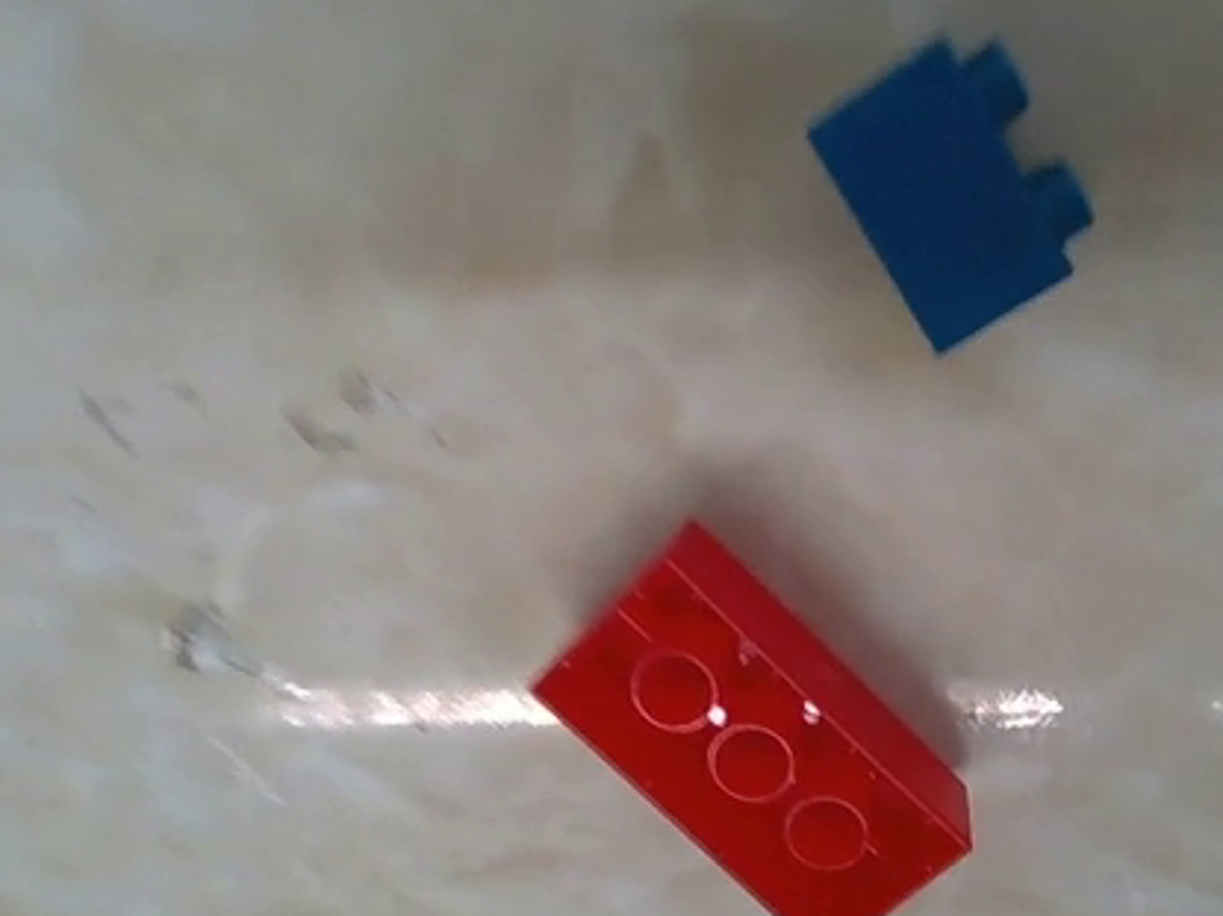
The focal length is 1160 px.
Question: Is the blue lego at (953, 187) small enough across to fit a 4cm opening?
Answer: yes

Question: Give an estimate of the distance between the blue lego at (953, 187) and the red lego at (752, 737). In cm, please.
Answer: around 8.1cm

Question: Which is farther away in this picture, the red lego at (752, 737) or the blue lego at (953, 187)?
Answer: the red lego

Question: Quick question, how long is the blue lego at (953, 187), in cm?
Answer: around 3.1cm

